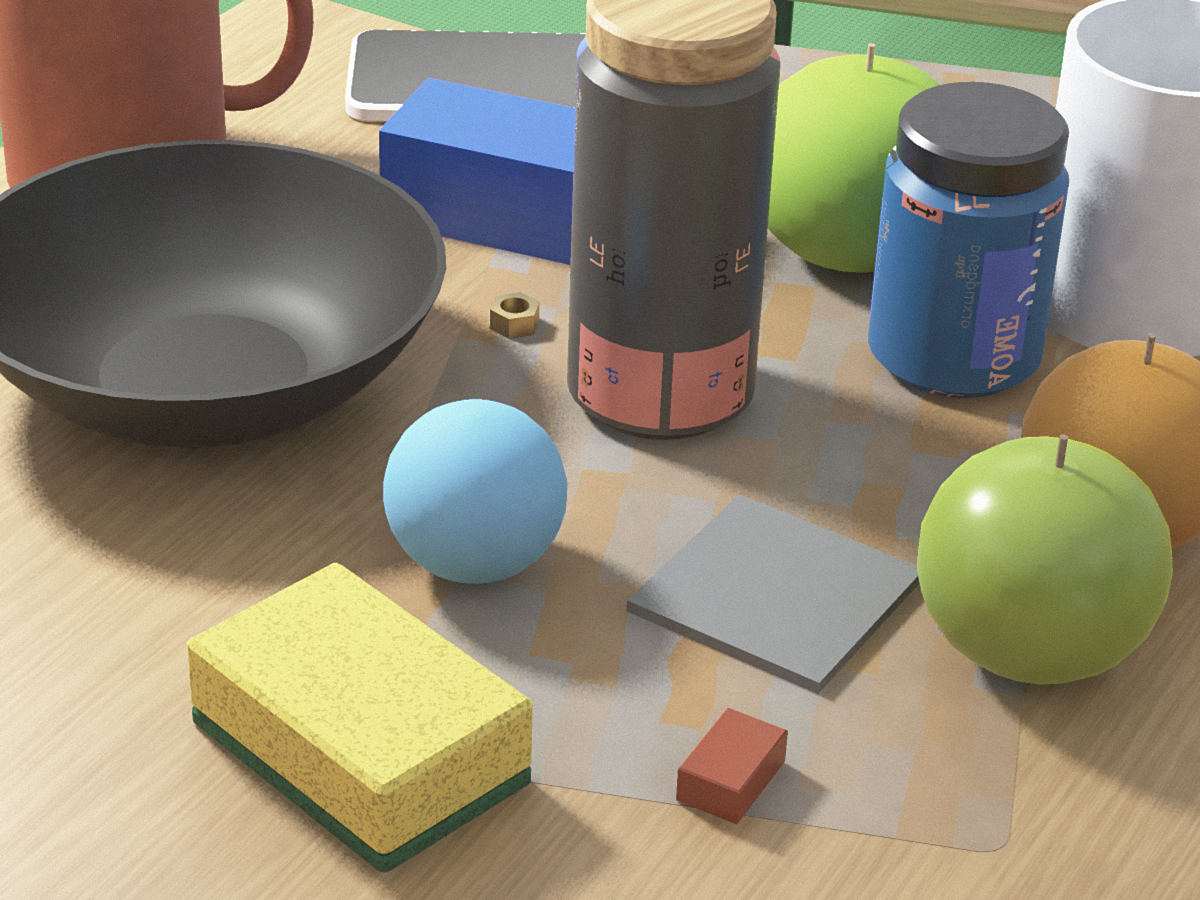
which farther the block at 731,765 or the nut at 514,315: the nut
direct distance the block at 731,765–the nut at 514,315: 24.7 centimeters
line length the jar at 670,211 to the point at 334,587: 16.5 centimeters
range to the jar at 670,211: 84.1 centimeters
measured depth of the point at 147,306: 94.7 centimeters
